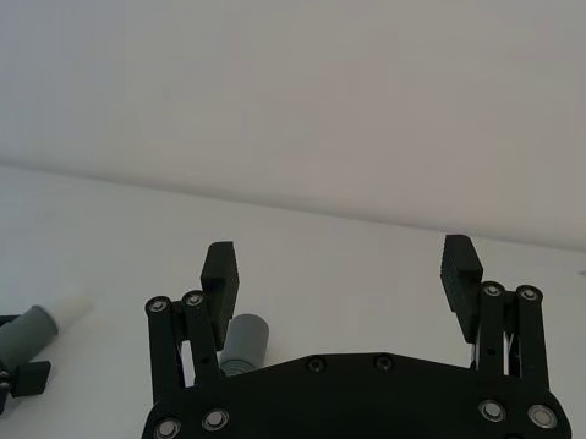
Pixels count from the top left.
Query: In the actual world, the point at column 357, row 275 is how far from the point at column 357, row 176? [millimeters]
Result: 131mm
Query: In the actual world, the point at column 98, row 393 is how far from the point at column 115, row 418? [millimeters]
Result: 25mm
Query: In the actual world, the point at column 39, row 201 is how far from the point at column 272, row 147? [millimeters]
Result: 257mm
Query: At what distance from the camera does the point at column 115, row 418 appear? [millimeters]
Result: 304mm
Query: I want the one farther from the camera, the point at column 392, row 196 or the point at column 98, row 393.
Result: The point at column 392, row 196
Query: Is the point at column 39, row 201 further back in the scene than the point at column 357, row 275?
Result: Yes
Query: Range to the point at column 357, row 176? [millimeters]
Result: 504mm
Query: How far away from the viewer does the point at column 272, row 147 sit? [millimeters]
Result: 513mm
